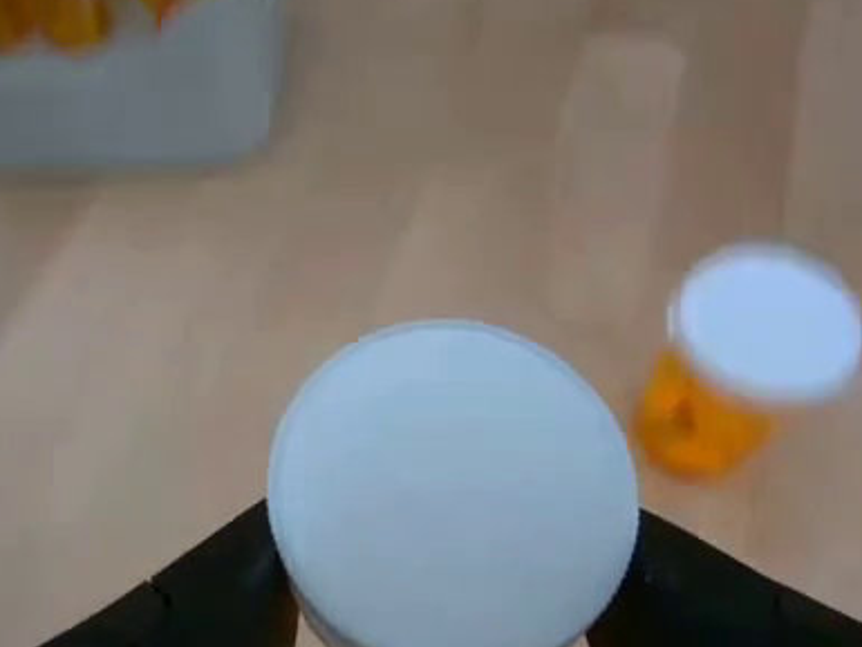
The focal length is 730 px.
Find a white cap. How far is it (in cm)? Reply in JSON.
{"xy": [453, 491], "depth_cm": 8.8}
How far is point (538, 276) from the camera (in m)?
0.274
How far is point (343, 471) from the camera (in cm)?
8.9
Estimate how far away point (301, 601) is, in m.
0.085
